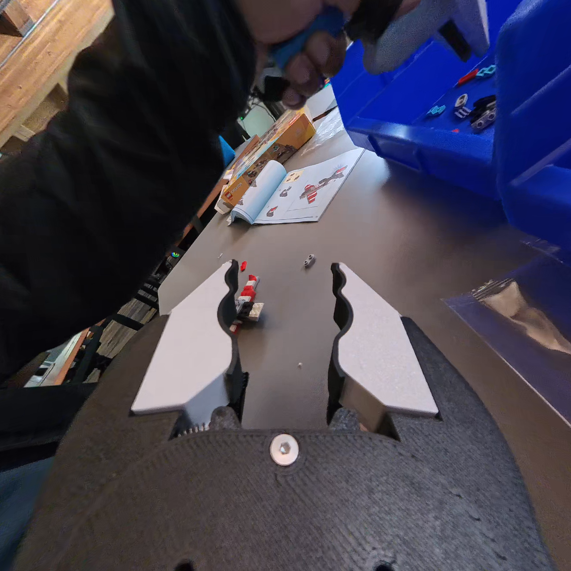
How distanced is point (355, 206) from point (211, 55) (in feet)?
0.585

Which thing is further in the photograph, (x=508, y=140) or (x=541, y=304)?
(x=541, y=304)

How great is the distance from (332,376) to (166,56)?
191 mm

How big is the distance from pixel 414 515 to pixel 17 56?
556.2 cm

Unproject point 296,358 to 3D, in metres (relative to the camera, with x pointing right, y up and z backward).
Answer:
(0.009, -0.062, -0.201)

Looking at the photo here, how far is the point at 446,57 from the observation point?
0.788 feet

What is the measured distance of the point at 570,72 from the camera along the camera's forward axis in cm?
8.0

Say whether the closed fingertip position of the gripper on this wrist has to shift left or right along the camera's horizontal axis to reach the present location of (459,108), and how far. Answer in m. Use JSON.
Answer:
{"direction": "right", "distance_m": 0.165}

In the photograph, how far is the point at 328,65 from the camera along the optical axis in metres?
0.176

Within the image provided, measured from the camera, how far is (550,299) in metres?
0.113

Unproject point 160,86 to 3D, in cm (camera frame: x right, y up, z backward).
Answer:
(-7.7, 12.2, -14.7)

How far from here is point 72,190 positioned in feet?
0.580

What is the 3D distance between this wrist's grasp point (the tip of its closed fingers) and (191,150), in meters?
0.114

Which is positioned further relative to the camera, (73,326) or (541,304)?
(73,326)

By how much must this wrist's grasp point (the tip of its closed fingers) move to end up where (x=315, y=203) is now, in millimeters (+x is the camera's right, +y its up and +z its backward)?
(43, 98, -176)

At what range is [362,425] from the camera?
2.71 inches

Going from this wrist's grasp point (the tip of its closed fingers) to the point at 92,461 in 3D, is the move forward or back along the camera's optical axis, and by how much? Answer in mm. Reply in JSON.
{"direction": "back", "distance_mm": 102}

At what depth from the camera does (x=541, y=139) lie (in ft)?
0.302

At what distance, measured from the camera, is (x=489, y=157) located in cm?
11.6

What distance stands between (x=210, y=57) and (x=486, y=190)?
178mm

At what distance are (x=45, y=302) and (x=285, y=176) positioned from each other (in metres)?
0.410

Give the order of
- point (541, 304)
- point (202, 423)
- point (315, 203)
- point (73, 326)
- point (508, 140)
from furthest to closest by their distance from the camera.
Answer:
point (315, 203), point (73, 326), point (541, 304), point (508, 140), point (202, 423)

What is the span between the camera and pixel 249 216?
17.67 inches

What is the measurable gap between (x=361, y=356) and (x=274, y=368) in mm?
149

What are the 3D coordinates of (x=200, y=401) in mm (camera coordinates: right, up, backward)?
(-23, -31, -64)

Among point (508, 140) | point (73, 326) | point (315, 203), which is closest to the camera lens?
point (508, 140)

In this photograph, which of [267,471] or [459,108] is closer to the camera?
[267,471]
